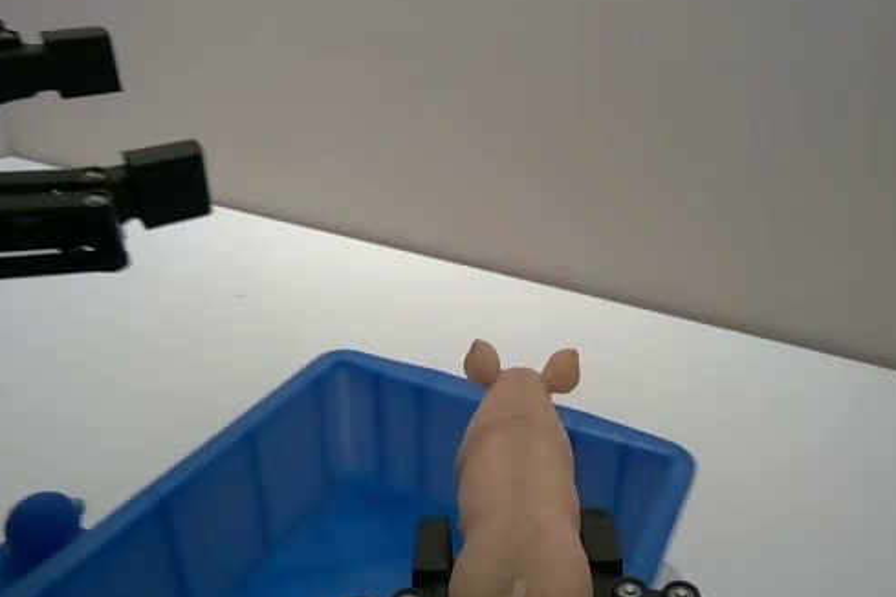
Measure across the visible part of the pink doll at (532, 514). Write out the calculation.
Real size ≈ 2.6 cm
Endpoints: (458, 514), (579, 514)
Size in the image = 579 - 458 = 121 px
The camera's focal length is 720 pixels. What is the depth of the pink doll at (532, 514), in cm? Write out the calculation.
Depth = focal length × real size / size in the image = 720 × 2.6 / 121 = 15.5 cm
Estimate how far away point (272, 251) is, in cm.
61.5
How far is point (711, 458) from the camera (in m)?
0.408
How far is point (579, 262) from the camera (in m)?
0.576
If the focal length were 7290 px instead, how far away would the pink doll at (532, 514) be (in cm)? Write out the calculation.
Depth = focal length × real size / size in the image = 7290 × 2.6 / 121 = 156.6 cm
